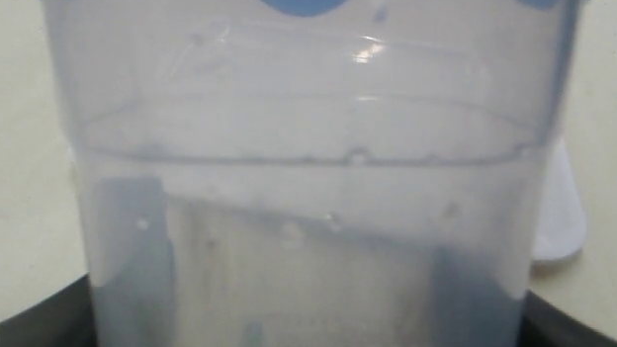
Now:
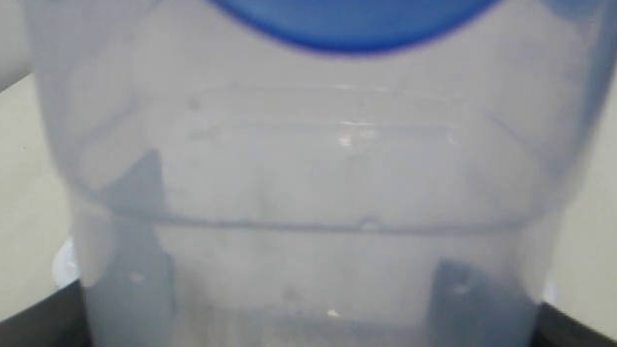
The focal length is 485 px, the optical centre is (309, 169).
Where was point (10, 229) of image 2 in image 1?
[18, 113]
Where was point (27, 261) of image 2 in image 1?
[35, 146]
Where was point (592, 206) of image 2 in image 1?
out of view
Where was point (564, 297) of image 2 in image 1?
[590, 239]
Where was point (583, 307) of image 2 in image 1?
[609, 251]
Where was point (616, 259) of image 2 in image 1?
out of view
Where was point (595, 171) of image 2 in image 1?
out of view
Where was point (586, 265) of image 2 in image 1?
out of view
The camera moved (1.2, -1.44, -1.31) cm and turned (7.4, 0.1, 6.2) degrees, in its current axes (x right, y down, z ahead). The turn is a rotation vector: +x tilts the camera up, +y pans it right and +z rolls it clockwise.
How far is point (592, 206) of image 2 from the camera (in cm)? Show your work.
Same point in image 1: out of view, so can't triangulate
Depth by eye ≈ 29.3 cm
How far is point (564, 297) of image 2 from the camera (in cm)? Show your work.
Same point in image 1: (590, 239)
Lens distortion: small
Without the rotation = (590, 239) rotated by (-7.4, -0.1, -6.2) degrees = (605, 272)
Parallax in x = 605 - 564 = 41 px
Pixels from centre = 605 - 309 = 296 px
Depth = (focal length × move right - pixels from centre × move ahead) / parallax = (485 × 1.2 - 296 × (-1.31)) / 41 = (582 - (-387.76)) / 41 = 969.76 / 41 = 23.7 cm
